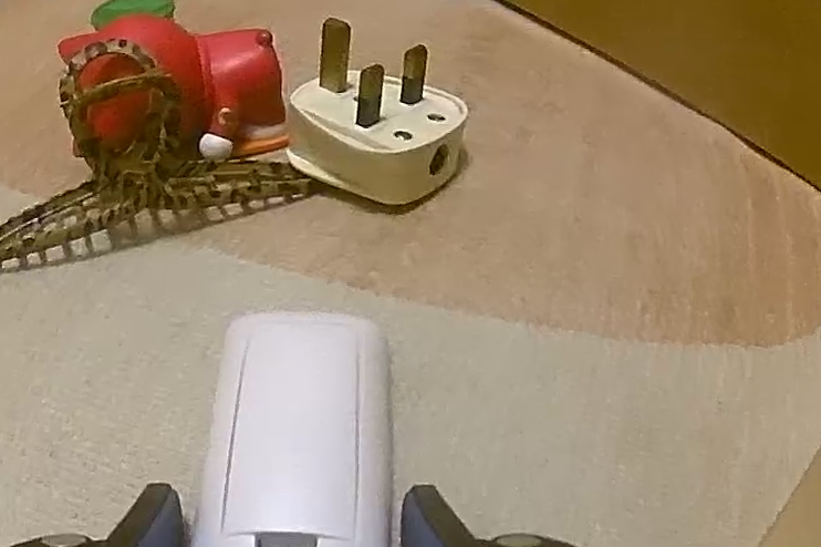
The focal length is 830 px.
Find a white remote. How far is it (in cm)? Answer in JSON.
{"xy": [288, 523], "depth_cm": 14.0}
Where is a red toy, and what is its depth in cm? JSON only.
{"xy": [195, 69], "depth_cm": 24.3}
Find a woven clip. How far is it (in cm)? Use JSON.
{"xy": [126, 202], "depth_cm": 22.9}
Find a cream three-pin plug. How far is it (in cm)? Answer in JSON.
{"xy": [382, 136], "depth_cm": 22.7}
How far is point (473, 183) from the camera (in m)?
0.248
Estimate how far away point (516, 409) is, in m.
0.186
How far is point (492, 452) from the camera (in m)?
0.178
